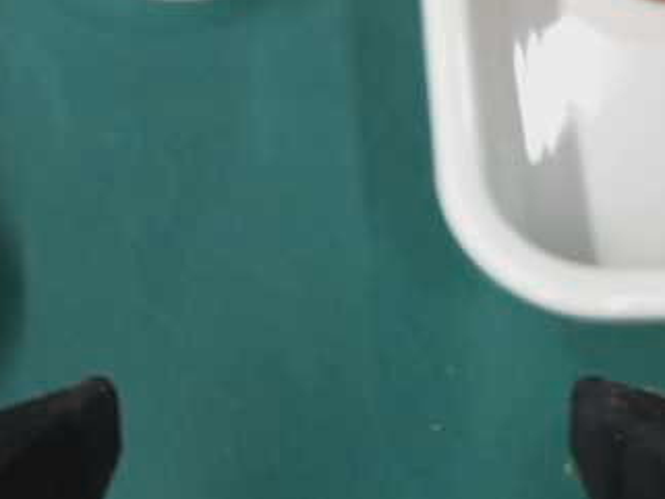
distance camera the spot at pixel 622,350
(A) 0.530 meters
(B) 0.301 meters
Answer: (B)
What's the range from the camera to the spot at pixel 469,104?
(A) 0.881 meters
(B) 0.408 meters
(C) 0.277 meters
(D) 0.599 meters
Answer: (C)
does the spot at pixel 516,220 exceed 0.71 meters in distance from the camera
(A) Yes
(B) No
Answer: (B)
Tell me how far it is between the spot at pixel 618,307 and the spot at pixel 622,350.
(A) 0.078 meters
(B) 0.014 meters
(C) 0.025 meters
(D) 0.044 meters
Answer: (D)
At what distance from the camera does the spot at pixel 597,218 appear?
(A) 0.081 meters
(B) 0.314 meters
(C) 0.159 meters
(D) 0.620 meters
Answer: (B)
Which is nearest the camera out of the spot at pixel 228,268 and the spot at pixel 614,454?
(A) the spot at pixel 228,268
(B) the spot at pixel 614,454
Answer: (B)
